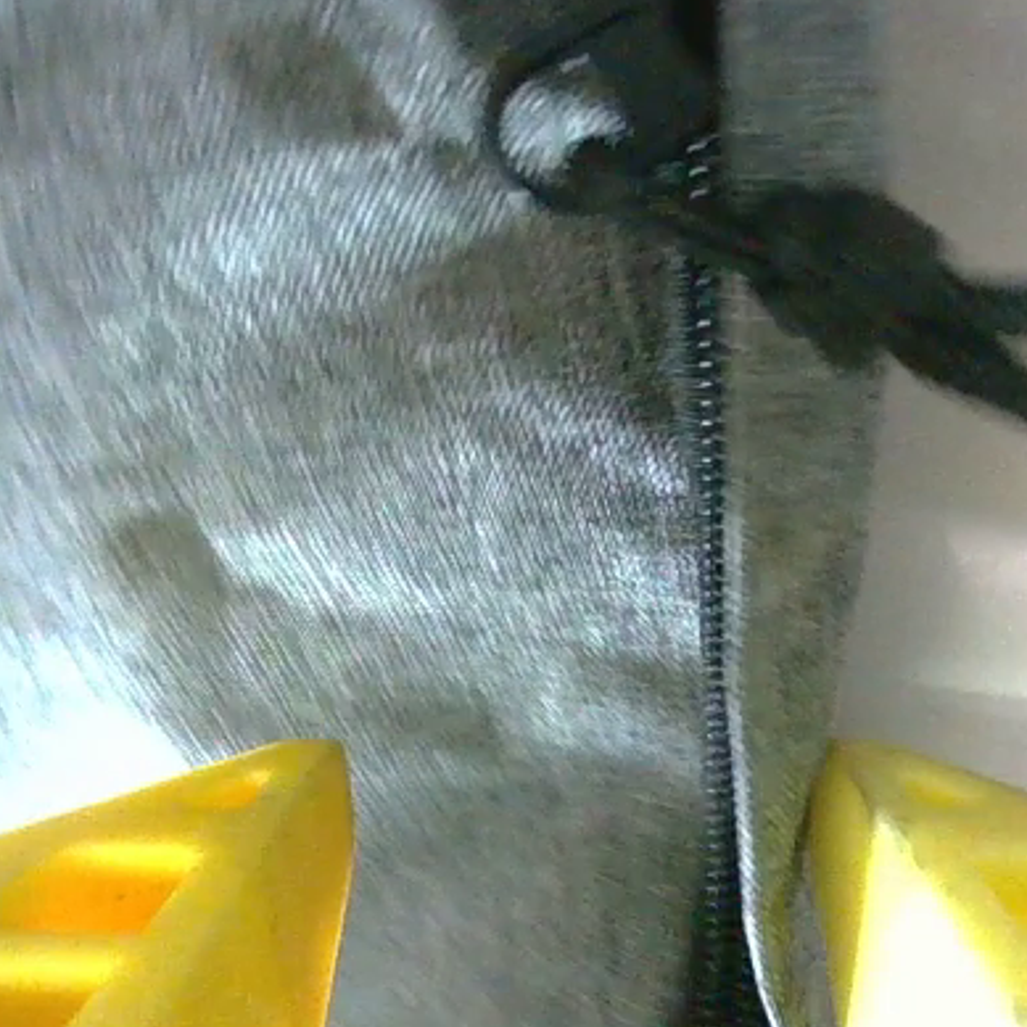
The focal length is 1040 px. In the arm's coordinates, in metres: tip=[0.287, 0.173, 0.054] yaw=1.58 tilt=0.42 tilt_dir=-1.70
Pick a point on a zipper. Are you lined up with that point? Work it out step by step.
Zipper: pixel (706, 582)
Where the gripper would land: (661, 662)
Offset right in the image ≈ 0.004 m
Offset up in the image ≈ 0.011 m
Image right, in the arm's axes = (cos(yaw), sin(yaw)) = (cos(1.58), sin(1.58)) = (-0.009, 1.000)
Image up, in the arm's axes = (-sin(yaw), cos(yaw)) = (-1.000, -0.009)
Move = offset right × image right + offset up × image up = 0.004 × (-0.009, 1.000) + 0.011 × (-1.000, -0.009) = (-0.011, 0.004) m
Target = tip + move = (0.287, 0.173) + (-0.011, 0.004) = (0.276, 0.177) m
Distance to move = √((-0.011)² + 0.004²) = 0.012 m
Lined up (within 0.02 m)? 0.012 < 0.02, so yes
